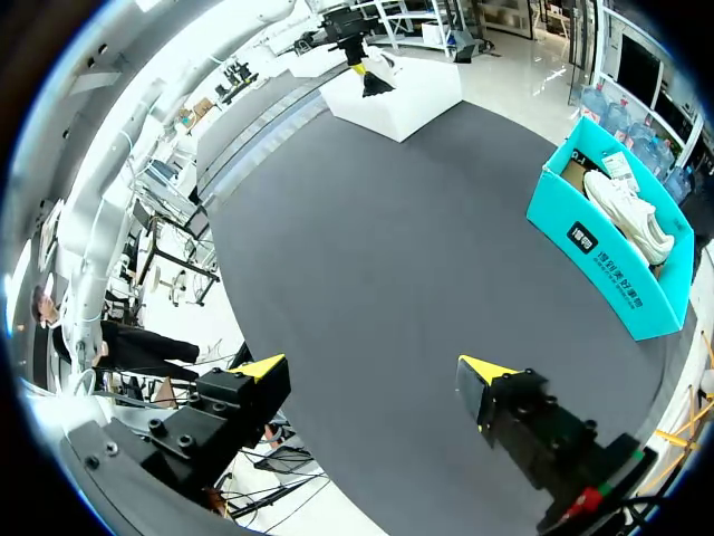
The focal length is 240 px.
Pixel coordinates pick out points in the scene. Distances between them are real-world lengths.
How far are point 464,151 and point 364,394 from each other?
0.61 m

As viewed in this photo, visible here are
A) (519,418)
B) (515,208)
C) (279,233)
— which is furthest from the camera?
(279,233)

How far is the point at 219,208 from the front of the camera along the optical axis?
0.81 m

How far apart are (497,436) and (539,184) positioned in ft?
1.34

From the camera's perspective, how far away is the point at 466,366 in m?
0.10

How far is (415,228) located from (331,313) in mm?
251

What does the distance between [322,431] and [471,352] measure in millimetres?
338

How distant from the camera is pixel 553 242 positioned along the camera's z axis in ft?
1.23

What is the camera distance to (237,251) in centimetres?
66.3

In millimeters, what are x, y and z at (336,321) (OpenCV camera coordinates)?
(-77, 96, 474)

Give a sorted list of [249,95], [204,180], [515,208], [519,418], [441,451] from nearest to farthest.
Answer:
[519,418], [441,451], [515,208], [204,180], [249,95]

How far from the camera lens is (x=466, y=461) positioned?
0.986 ft

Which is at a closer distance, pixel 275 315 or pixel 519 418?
pixel 519 418

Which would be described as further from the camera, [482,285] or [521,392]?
[482,285]

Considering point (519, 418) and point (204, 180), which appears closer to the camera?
point (519, 418)

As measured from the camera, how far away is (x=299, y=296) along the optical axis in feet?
1.72

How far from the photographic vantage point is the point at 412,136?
1.911ft

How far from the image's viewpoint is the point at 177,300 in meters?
2.04

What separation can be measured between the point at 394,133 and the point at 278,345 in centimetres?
62.8

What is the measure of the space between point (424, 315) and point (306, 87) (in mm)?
1414

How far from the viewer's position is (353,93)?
20.84 inches

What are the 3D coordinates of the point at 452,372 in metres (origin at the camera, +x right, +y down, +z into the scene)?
(0.139, 0.172, 0.372)

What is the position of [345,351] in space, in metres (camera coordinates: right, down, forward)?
(-0.056, 0.152, 0.447)
